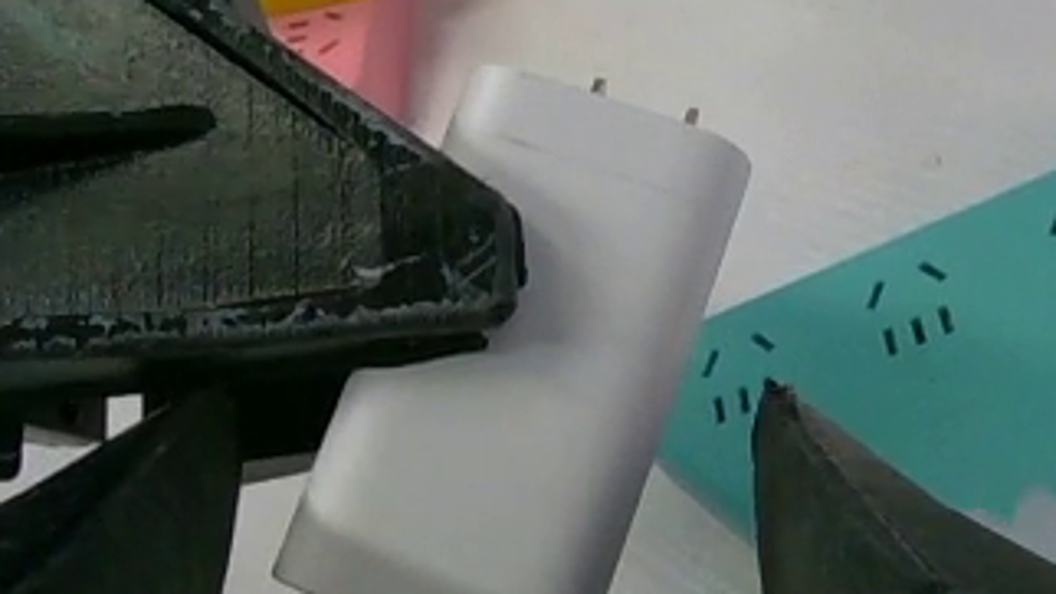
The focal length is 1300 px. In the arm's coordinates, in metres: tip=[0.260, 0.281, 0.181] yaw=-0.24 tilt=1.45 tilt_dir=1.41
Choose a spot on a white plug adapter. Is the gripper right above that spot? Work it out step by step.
White plug adapter: pixel (477, 487)
Going straight down, the gripper lands at: (488, 426)
Offset right in the picture ≈ 0.012 m
Offset up in the picture ≈ -0.017 m
Picture right, in the arm's axes = (cos(yaw), sin(yaw)) = (cos(-0.24), sin(-0.24)) = (0.971, -0.238)
Picture up, in the arm's axes = (-sin(yaw), cos(yaw)) = (0.238, 0.971)
Move = offset right * picture right + offset up * picture up = 0.012 * (0.971, -0.238) + (-0.017) * (0.238, 0.971) = (0.008, -0.019) m
Goal = tip + move = (0.260, 0.281) + (0.008, -0.019) = (0.268, 0.262) m
Distance to move = sqrt(0.008^2 + (-0.019)^2) = 0.021 m
Lined up (within 0.02 m)? 0.021 >= 0.02, so no
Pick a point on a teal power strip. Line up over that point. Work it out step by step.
Teal power strip: pixel (1044, 352)
Going straight down, the gripper lands at: (488, 426)
Offset right in the picture ≈ 0.039 m
Offset up in the picture ≈ 0.059 m
Picture right, in the arm's axes = (cos(yaw), sin(yaw)) = (cos(-0.24), sin(-0.24)) = (0.971, -0.238)
Picture up, in the arm's axes = (-sin(yaw), cos(yaw)) = (0.238, 0.971)
Move = offset right * picture right + offset up * picture up = 0.039 * (0.971, -0.238) + 0.059 * (0.238, 0.971) = (0.052, 0.048) m
Goal = tip + move = (0.260, 0.281) + (0.052, 0.048) = (0.312, 0.329) m
Distance to move = sqrt(0.052^2 + 0.048^2) = 0.071 m
Lined up before moving (within 0.02 m)? 0.071 >= 0.02, so no
